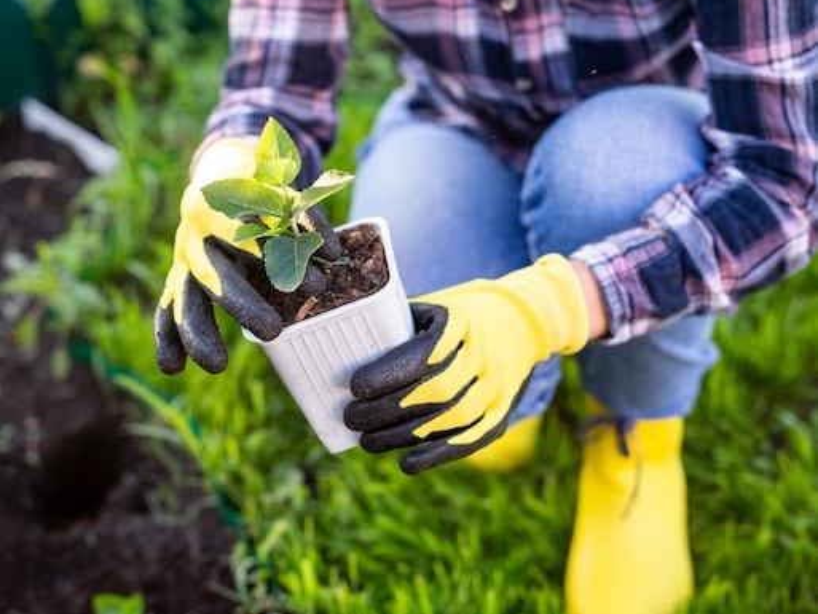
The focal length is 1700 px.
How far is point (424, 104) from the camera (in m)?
1.66
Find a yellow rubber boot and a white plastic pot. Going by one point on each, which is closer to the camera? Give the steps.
Yellow rubber boot: pixel (509, 447), depth ≈ 160.0 cm
White plastic pot: pixel (340, 350), depth ≈ 124.6 cm
Comparison: 124.6 < 160.0
Closer to the camera: white plastic pot
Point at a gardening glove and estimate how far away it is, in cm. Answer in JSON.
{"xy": [466, 362], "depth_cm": 126.0}
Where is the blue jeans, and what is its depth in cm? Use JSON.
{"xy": [546, 217], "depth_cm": 145.0}
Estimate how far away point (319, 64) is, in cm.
151.7
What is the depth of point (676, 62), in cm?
149.7
